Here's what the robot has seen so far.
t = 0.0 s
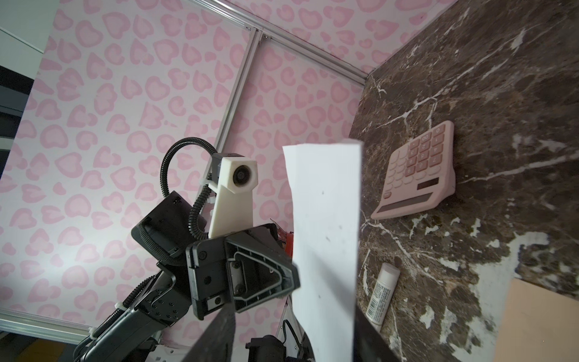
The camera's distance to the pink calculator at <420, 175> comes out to 11.8 inches.
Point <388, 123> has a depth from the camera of 18.3 inches.
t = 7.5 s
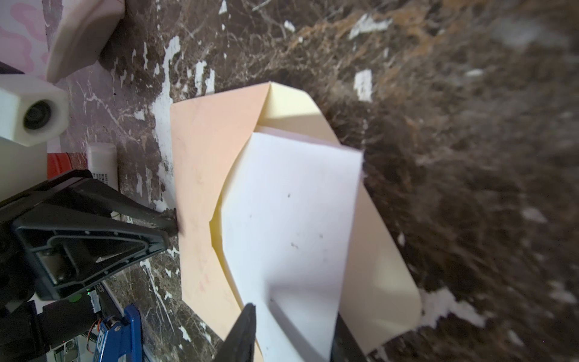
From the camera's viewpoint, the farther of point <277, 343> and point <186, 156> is point <186, 156>.
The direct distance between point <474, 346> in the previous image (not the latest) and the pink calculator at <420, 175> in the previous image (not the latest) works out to 7.5 inches.
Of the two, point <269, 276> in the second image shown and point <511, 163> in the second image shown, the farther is point <269, 276> in the second image shown.
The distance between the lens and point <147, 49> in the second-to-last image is 25.2 inches.
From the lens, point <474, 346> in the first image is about 7.8 inches away.
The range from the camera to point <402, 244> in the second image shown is 3.0 inches.
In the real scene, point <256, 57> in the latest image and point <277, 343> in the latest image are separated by 5.4 inches, point to point.
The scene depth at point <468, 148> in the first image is 10.6 inches.
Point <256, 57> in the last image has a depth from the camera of 4.2 inches.
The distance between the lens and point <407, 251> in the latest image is 3.0 inches.
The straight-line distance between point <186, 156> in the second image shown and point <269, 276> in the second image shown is 3.7 inches.
